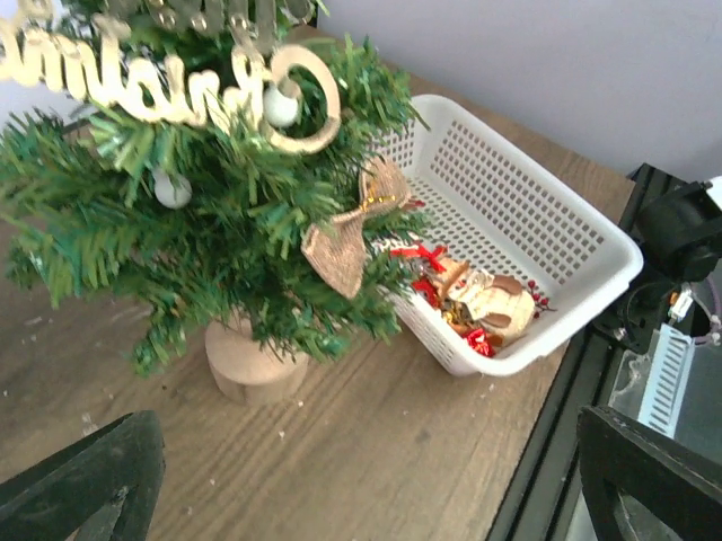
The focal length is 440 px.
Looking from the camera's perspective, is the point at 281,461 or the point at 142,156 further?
the point at 281,461

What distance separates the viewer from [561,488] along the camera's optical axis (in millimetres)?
410

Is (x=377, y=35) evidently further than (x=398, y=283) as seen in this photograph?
Yes

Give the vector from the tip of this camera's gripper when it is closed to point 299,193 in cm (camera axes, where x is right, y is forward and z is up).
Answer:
(-2.8, 8.7, 6.8)

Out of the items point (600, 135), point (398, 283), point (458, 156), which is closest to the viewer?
point (398, 283)

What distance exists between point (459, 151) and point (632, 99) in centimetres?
34.3

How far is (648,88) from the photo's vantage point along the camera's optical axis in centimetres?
68.8

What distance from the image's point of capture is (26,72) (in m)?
0.15

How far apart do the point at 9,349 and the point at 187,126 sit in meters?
0.39

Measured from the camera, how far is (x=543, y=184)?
1.732 ft

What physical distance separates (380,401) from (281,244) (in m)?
0.29

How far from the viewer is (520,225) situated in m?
0.56

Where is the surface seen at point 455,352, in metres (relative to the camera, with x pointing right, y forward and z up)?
(0.074, 0.366, -0.064)

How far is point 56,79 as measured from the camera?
0.501 ft

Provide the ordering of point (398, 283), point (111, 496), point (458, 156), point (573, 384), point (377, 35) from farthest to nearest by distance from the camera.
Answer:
point (377, 35)
point (458, 156)
point (573, 384)
point (398, 283)
point (111, 496)

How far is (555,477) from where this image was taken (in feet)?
1.36

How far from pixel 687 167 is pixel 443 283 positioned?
1.737 ft

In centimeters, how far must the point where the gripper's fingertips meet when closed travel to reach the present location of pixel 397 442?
34.4

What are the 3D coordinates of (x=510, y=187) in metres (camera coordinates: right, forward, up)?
(0.184, 0.561, 0.111)

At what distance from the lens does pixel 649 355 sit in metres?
0.51

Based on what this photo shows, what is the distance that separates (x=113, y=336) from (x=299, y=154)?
1.200 feet

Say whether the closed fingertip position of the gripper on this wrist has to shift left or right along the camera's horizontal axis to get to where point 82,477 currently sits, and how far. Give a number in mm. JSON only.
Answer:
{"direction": "left", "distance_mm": 46}

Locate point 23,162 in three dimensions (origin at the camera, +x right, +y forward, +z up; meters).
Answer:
(-0.148, 0.189, 0.048)

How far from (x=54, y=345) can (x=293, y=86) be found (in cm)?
39.8

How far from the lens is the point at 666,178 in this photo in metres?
0.74

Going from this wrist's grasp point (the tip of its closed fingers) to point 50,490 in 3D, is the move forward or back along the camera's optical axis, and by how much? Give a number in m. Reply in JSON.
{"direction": "back", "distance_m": 0.032}
